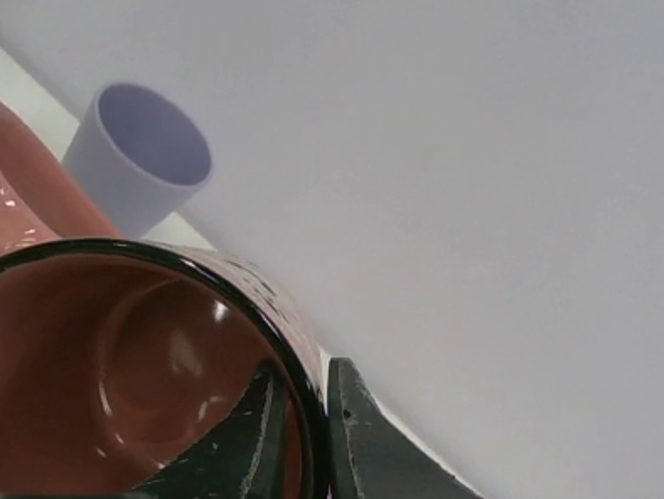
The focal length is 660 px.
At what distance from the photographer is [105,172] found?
40.0 centimetres

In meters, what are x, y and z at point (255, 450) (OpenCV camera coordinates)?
(-0.011, 0.029, 0.092)

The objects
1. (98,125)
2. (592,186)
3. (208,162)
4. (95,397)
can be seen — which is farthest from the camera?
(592,186)

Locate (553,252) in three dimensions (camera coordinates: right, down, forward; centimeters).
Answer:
(18.0, 0.2, 53.9)

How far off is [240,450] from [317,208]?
48.2 centimetres

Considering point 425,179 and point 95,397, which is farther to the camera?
point 425,179

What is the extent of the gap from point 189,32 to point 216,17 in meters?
0.026

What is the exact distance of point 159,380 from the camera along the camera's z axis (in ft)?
0.607

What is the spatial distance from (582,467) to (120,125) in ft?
1.731

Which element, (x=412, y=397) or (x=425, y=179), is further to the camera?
(x=412, y=397)

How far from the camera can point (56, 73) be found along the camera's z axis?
56.4 centimetres

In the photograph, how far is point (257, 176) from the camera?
0.569 metres

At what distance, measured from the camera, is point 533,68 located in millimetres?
477

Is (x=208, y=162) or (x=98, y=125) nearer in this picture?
(x=98, y=125)

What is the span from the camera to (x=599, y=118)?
1.586 feet

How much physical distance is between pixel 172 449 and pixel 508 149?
1.294 feet

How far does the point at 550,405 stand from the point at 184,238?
0.371 metres

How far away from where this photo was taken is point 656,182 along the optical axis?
1.625 feet

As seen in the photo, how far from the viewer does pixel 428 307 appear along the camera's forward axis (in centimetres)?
59.2

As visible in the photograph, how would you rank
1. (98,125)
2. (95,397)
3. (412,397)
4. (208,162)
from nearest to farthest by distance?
(95,397), (98,125), (208,162), (412,397)

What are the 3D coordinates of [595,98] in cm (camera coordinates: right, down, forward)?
(18.8, -10.7, 47.7)

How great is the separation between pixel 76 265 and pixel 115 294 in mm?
37

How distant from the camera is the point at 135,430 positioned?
0.594ft
